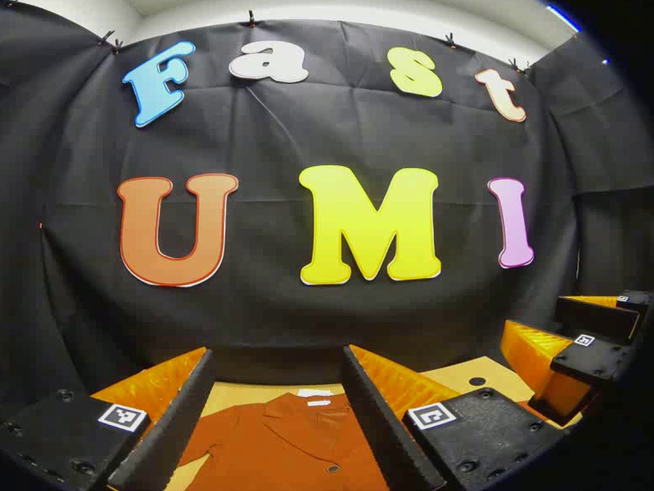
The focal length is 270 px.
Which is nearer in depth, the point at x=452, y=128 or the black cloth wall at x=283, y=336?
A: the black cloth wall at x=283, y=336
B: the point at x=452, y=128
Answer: A
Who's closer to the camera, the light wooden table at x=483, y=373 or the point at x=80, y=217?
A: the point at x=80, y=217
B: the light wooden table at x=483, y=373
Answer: A
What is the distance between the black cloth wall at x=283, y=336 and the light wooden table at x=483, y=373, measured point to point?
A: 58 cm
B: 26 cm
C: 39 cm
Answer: A
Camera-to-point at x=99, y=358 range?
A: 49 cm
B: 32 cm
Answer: A
